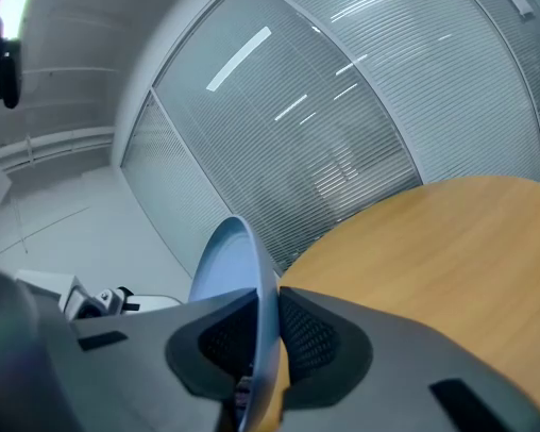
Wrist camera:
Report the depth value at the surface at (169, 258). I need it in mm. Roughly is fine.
It's about 1674mm away.
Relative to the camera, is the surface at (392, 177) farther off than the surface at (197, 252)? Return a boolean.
False
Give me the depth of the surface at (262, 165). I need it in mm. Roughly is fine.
911mm.
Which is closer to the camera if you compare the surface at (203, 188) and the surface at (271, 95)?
That's the surface at (271, 95).
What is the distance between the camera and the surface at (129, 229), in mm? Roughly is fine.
It's about 1506mm away.
